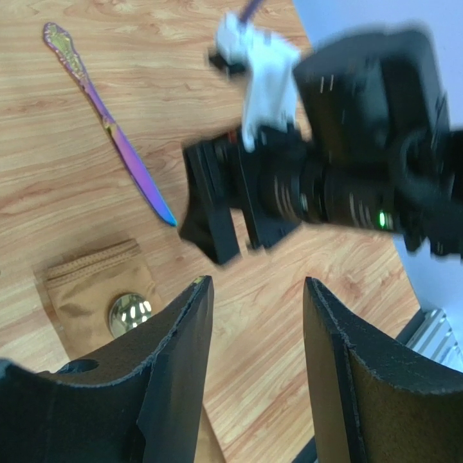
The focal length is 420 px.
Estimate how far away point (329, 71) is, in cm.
20.2
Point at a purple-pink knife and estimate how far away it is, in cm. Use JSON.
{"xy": [115, 140], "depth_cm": 41.6}
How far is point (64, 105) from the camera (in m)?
0.39
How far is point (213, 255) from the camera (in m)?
0.35
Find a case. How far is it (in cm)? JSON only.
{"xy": [89, 294], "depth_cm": 34.7}
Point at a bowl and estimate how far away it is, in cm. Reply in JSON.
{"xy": [129, 310], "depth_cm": 36.0}
